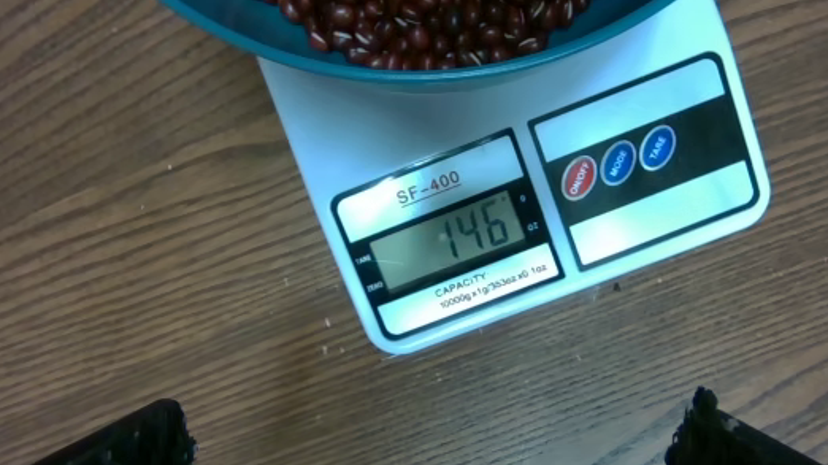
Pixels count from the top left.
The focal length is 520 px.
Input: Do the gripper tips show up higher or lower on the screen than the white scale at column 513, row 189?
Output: lower
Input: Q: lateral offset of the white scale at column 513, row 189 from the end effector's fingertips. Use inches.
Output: right 1.0
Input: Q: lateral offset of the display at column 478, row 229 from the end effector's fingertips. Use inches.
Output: right 0.5
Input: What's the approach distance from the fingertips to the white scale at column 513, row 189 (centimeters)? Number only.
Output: 9.9
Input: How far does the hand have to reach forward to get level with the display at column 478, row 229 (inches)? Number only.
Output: 3.7
